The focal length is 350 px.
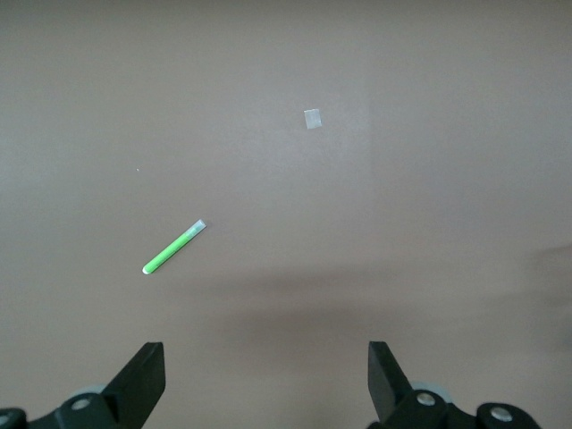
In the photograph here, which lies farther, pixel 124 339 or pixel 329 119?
pixel 124 339

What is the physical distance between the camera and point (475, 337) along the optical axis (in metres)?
0.584

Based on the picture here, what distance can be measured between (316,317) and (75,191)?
0.461 m

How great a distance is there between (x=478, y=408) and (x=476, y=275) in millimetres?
544

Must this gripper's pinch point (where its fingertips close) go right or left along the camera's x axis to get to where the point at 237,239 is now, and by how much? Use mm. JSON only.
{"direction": "left", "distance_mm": 76}

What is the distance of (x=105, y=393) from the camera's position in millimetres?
116

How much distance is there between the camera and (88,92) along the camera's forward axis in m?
0.569

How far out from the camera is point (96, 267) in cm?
59.1

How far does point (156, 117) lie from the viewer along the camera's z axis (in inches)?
22.43

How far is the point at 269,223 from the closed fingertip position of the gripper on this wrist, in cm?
41.8

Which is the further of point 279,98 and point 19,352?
point 19,352

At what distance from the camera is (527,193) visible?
56.4cm

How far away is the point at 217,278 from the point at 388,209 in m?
0.308

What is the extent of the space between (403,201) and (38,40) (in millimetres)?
655

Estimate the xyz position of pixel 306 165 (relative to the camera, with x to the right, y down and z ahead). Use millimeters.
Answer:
(28, -86, 570)

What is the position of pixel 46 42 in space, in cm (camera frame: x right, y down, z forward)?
(-39.9, -28.9, 56.5)

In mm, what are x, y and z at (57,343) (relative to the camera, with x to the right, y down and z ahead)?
(-406, 220, 603)

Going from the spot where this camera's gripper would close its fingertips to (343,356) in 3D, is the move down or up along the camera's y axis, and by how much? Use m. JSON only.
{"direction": "down", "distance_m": 0.174}

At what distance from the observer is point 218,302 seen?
0.590 metres

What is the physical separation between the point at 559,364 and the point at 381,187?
429 millimetres

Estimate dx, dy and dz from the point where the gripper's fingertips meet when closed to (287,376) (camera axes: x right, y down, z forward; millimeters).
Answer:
(8, 212, 433)

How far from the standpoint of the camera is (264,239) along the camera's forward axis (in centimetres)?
58.0

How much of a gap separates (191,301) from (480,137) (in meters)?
0.552

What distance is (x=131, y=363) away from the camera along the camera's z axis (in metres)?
0.130
